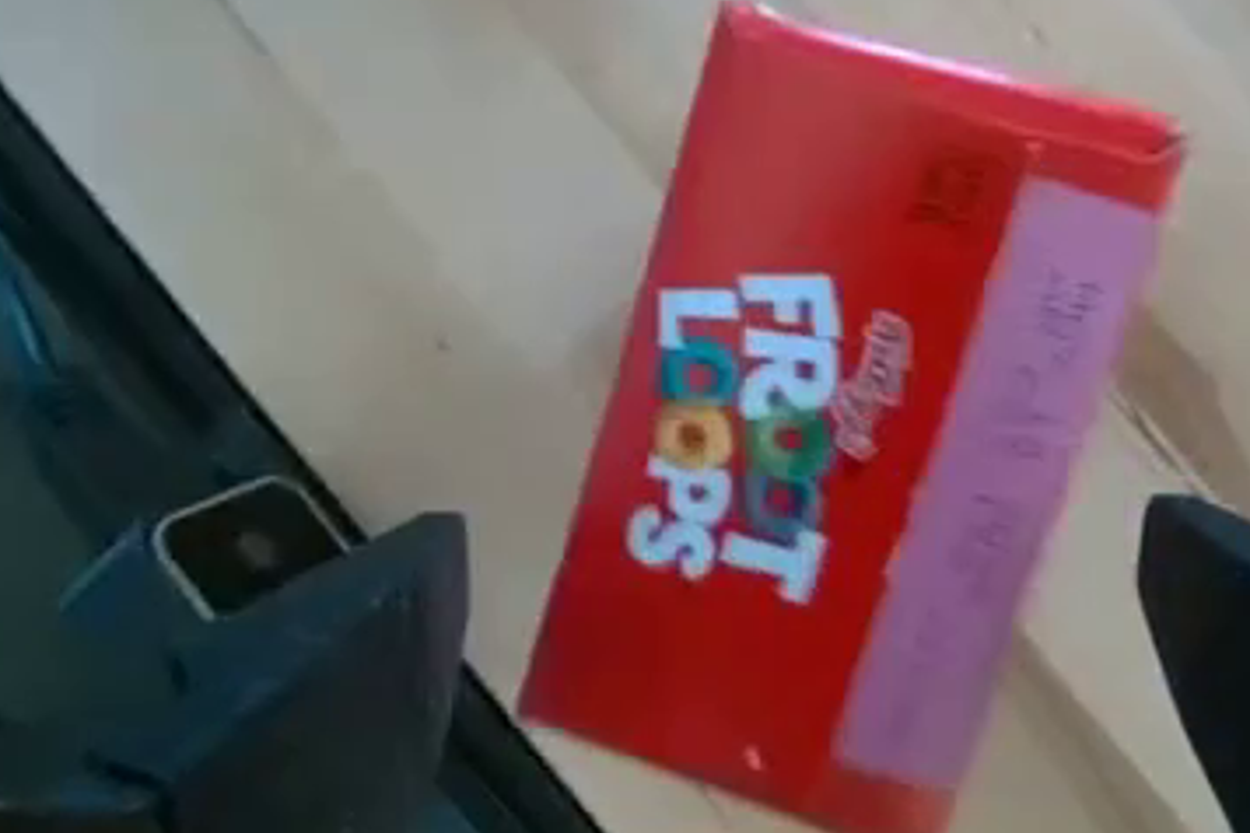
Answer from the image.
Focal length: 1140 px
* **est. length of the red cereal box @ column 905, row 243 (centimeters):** 7
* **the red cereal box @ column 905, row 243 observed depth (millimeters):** 100
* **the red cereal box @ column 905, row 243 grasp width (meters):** 0.04
